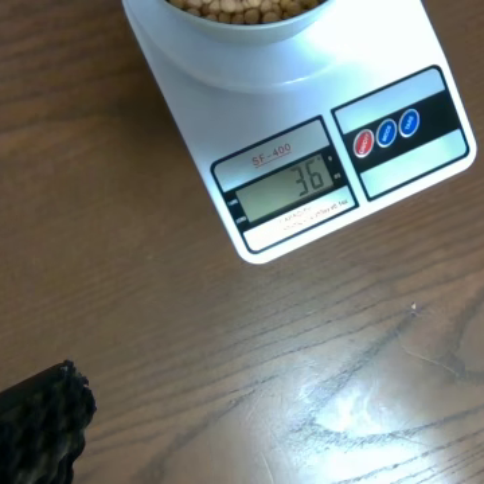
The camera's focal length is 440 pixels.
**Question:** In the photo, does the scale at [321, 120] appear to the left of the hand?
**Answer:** no

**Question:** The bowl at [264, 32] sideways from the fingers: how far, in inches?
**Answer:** left by 0.5

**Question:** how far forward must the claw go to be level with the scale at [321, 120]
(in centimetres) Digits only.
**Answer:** 17.3

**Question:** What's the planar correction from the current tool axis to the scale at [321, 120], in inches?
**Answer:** right by 0.5 / up by 1.1

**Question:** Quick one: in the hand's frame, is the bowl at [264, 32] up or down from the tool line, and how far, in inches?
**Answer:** up by 2.8

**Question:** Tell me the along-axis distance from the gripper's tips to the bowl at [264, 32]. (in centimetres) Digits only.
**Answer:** 13.2

